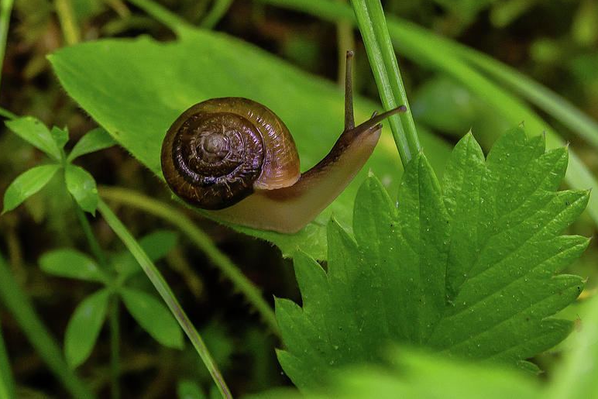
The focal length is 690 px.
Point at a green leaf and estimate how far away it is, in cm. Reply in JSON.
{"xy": [204, 80], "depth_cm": 10.5}
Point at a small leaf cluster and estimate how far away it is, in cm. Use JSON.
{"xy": [443, 265], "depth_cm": 7.2}
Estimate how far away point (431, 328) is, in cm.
7.1
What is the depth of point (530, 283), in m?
0.07
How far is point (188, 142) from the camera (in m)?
0.09
